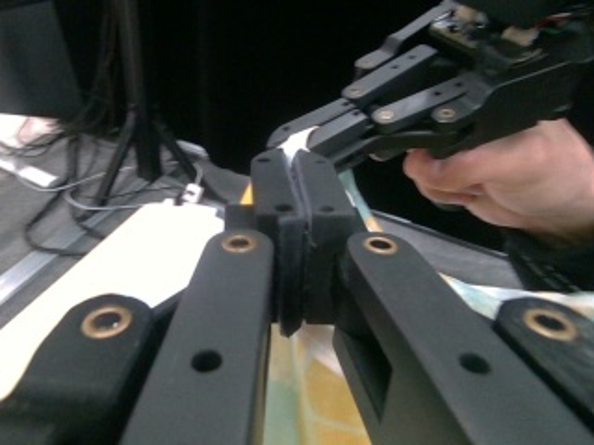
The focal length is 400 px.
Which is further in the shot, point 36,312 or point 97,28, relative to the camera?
point 97,28

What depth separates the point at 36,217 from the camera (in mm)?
1448

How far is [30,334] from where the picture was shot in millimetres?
474

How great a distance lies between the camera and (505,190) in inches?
8.12

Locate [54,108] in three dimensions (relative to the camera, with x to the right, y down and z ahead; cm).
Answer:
(-109.1, -51.5, 171.2)

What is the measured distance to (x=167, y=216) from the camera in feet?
2.226

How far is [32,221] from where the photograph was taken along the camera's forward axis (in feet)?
4.689

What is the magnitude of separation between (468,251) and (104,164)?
1629mm

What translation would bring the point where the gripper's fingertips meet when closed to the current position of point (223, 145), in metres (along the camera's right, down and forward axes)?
(-0.306, -0.320, 1.570)

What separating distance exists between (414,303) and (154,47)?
161.4 centimetres

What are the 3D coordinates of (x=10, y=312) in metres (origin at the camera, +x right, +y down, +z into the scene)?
(-0.870, 0.274, 1.141)

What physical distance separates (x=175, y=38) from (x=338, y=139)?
1.509 metres

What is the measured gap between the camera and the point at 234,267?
73mm

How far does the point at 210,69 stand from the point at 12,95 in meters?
0.931

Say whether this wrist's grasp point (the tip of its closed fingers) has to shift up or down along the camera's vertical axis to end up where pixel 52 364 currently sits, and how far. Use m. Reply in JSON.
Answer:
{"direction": "down", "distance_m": 0.023}

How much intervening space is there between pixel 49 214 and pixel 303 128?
1.620 metres

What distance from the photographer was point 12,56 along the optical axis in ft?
5.016

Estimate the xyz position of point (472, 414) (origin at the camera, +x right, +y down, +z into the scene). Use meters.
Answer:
(0.019, 0.021, 0.045)

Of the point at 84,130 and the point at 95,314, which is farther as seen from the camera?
the point at 84,130

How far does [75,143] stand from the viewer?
1837mm

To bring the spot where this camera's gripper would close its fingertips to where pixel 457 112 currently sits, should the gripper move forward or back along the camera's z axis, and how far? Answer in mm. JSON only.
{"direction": "forward", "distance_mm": 57}

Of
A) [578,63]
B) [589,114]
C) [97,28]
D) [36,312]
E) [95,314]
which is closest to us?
[95,314]

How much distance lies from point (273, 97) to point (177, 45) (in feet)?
1.350

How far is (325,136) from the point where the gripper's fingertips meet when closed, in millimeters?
72

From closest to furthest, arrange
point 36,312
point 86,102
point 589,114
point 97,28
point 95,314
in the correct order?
1. point 95,314
2. point 36,312
3. point 589,114
4. point 97,28
5. point 86,102

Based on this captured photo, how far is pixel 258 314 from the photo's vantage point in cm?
6.3

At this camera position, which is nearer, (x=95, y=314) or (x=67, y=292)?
(x=95, y=314)
